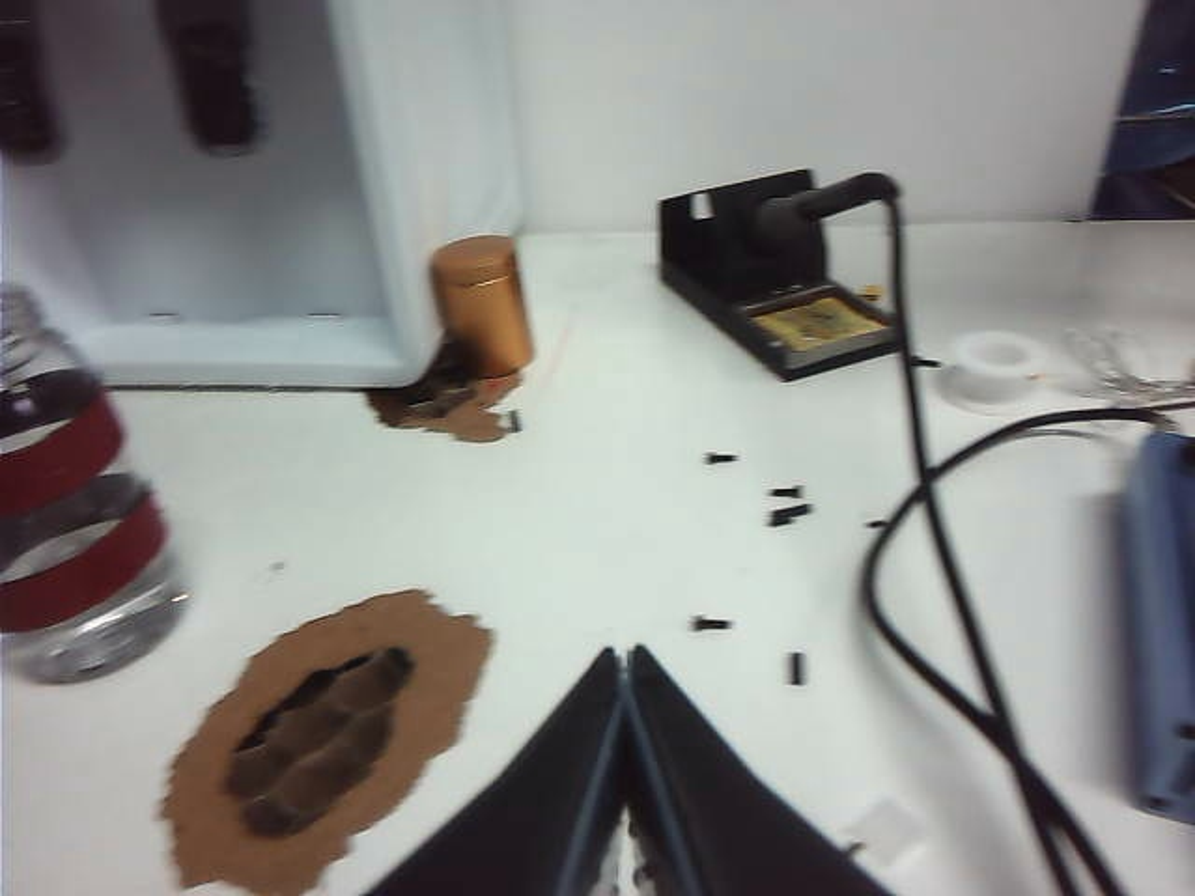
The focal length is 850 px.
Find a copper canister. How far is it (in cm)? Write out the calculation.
Position in the image: (475, 271)
Opposite edges: (469, 237), (494, 375)
Size in pixels = √((494 - 469)² + (375 - 237)²) = 140 px
Real size ≈ 7.7 cm
Depth = focal length · real size / size in pixels = 850 · 7.7 / 140 = 46.8 cm
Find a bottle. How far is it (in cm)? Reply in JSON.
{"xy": [94, 596], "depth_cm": 29.1}
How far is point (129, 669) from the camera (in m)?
0.314
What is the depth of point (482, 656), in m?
0.307
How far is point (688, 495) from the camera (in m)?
0.384
